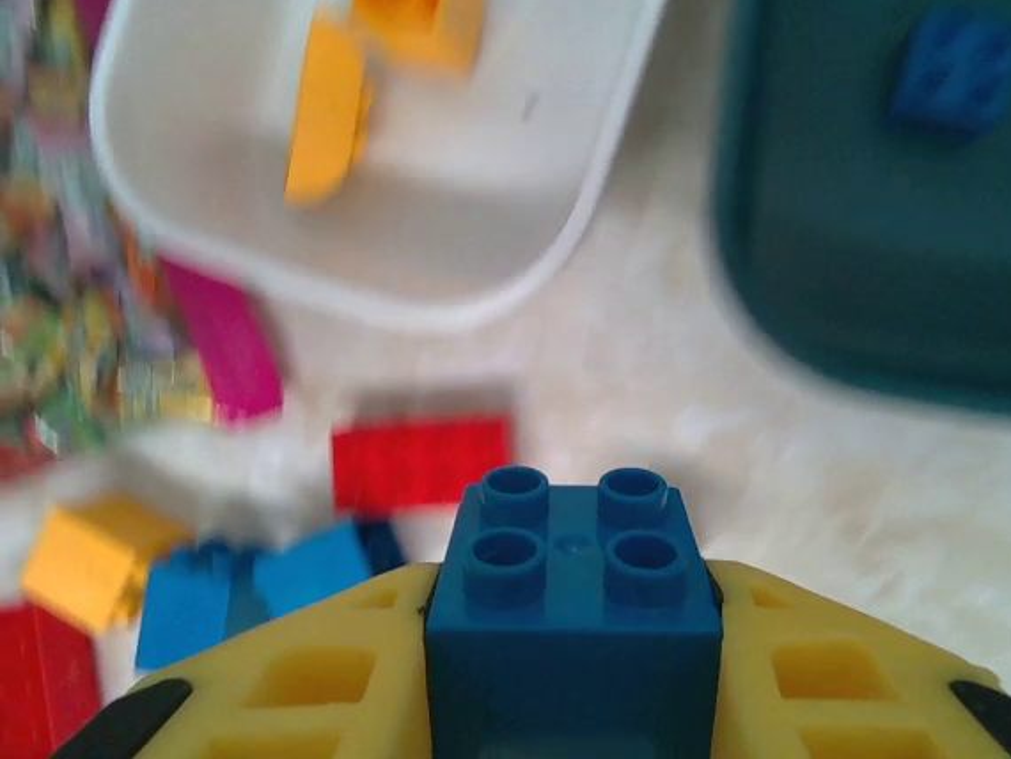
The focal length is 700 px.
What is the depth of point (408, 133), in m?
0.27
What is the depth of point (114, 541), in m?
0.24
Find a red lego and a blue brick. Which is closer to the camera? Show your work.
Red lego: at (392, 467), depth ≈ 24.4 cm
Blue brick: at (573, 625), depth ≈ 6.9 cm
Compare the depths: 6.9 < 24.4
Closer: blue brick
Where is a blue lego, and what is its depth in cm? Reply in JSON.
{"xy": [960, 71], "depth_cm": 22.2}
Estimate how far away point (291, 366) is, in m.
0.27
